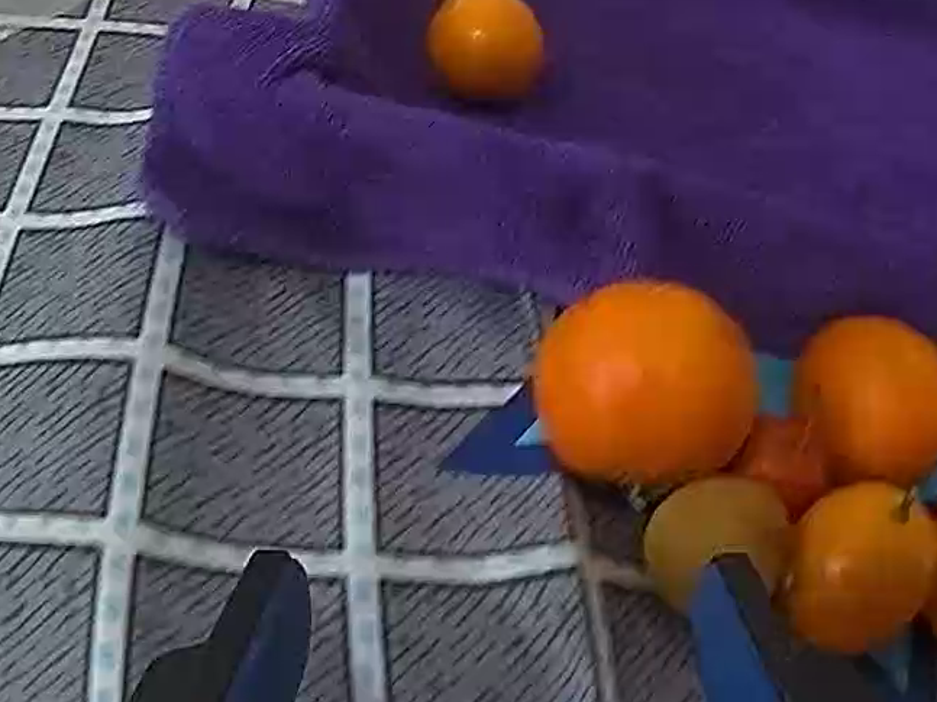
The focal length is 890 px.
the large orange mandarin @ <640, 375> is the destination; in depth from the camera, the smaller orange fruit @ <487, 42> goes closer
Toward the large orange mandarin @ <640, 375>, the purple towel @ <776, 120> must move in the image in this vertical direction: down.
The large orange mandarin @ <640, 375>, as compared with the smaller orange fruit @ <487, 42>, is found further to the right in the image.
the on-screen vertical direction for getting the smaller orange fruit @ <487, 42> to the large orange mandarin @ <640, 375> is down
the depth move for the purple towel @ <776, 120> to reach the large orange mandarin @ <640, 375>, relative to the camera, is closer
